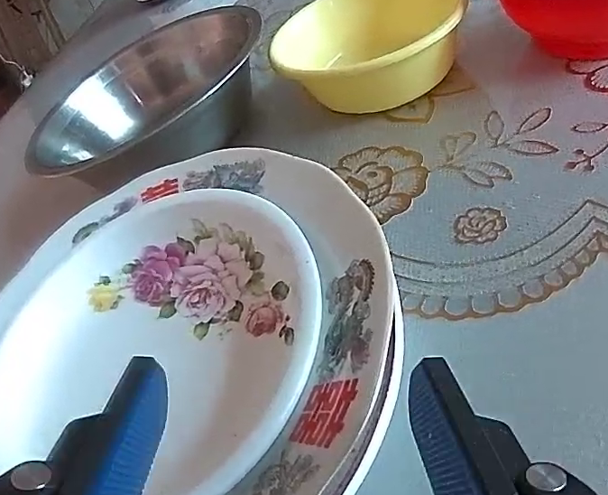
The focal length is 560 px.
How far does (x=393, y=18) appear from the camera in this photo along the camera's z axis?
32.3 cm

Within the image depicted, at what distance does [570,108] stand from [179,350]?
0.676 feet

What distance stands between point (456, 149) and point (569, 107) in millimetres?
61

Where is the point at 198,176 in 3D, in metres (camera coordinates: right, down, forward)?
(-0.048, -0.032, 0.247)

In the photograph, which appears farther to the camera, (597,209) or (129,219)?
(129,219)

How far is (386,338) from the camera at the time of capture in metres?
0.148

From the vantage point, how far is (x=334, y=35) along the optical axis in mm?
332

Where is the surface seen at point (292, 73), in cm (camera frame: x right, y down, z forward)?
(-0.6, -8.9, 27.5)

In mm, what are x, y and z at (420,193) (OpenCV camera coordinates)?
(52, -23, 241)

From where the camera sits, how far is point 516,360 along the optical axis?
0.170m

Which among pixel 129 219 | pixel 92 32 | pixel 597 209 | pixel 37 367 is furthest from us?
pixel 92 32

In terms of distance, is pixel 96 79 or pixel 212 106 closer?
pixel 212 106

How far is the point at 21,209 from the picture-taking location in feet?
1.321

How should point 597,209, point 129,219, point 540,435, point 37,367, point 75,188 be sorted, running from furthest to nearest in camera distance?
point 75,188, point 129,219, point 37,367, point 597,209, point 540,435

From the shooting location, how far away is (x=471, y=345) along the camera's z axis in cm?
18.2

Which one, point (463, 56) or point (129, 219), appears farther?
point (463, 56)

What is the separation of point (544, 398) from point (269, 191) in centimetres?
12.9

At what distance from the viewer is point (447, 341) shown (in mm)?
186

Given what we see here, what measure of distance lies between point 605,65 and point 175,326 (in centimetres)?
24.5

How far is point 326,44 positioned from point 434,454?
28.7 cm

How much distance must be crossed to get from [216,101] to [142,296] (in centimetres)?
11.4

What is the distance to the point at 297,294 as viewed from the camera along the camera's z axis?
179mm

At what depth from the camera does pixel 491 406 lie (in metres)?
0.164
